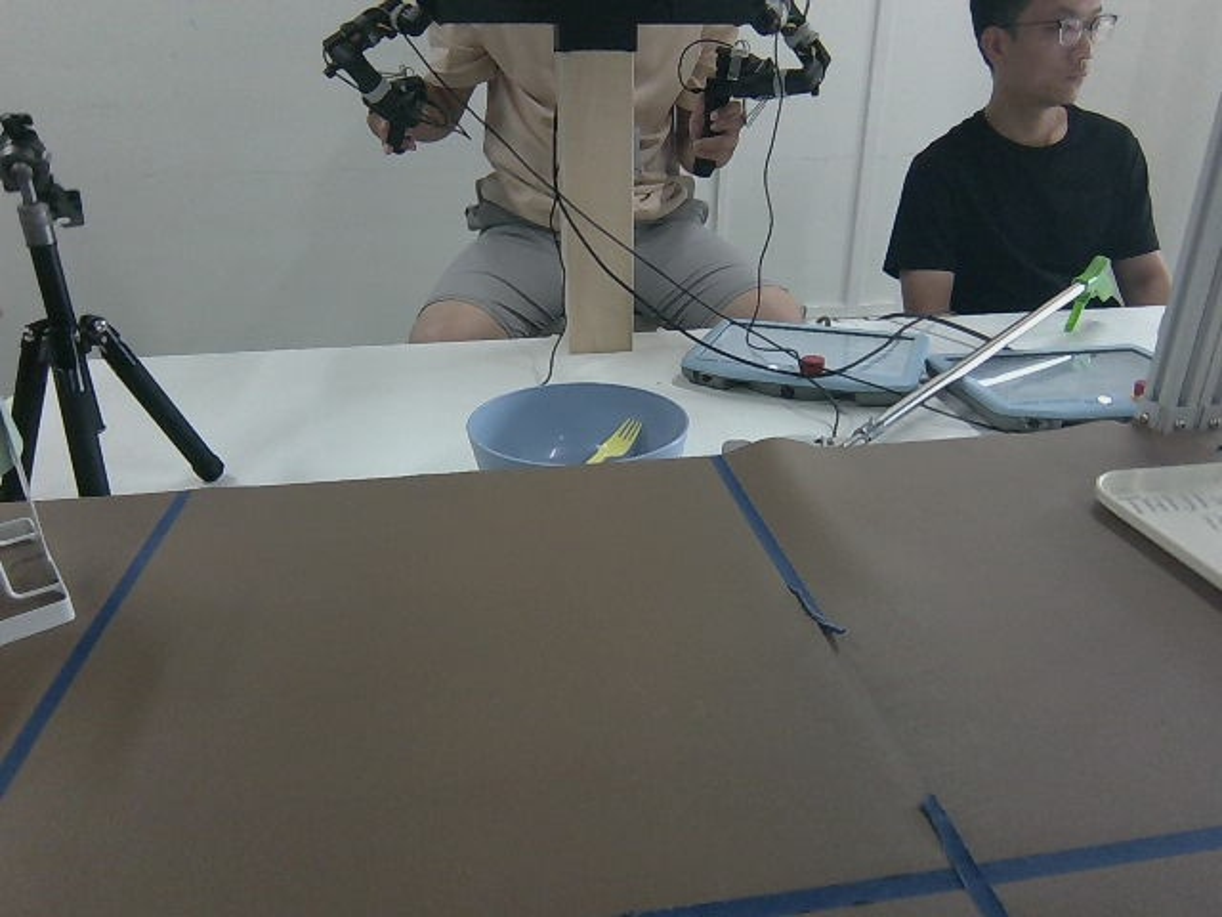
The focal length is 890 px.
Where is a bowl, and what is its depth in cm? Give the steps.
Location: (545, 425)
Edge pixels: (468, 431), (686, 416)
Size in pixels = √((686 − 468)² + (431 − 416)²) = 219 px
Physical size ≈ 19.5 cm
Depth = focal length × physical size ÷ size in pixels = 890 × 19.5 ÷ 219 = 79.2 cm
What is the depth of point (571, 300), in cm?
123.6
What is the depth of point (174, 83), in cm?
214.6
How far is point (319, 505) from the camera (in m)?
0.63
